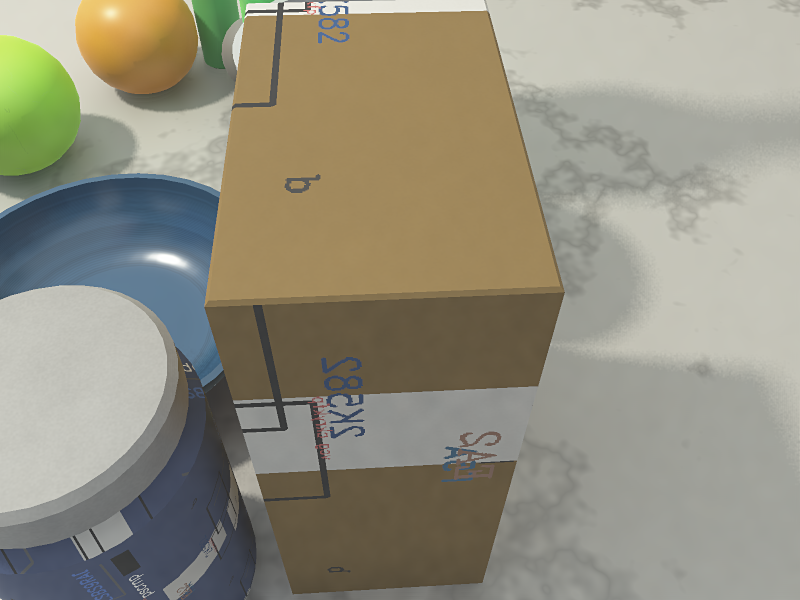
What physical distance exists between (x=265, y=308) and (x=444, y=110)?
2.55 inches

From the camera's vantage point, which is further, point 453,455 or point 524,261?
point 453,455

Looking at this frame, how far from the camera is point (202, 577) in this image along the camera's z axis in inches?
7.80

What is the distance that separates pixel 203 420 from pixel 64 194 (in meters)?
0.19

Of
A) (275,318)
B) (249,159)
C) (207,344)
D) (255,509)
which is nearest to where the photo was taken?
(275,318)

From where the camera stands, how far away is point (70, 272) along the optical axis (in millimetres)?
325

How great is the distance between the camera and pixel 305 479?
18.0cm

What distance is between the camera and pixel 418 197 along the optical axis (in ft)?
0.47

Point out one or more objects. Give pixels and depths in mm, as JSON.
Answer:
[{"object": "box", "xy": [380, 286], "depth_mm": 130}]

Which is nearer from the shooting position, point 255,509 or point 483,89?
point 483,89

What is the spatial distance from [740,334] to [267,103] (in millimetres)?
240

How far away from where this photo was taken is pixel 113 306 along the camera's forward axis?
17.5 cm

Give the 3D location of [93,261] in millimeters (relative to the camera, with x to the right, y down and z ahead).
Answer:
(-138, -17, 330)

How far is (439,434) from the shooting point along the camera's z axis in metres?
0.17

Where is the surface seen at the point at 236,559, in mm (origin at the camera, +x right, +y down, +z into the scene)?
(-49, 77, 218)

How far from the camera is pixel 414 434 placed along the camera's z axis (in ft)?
0.55

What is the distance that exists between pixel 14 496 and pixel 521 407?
10.5 centimetres

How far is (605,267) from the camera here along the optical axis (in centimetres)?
34.0
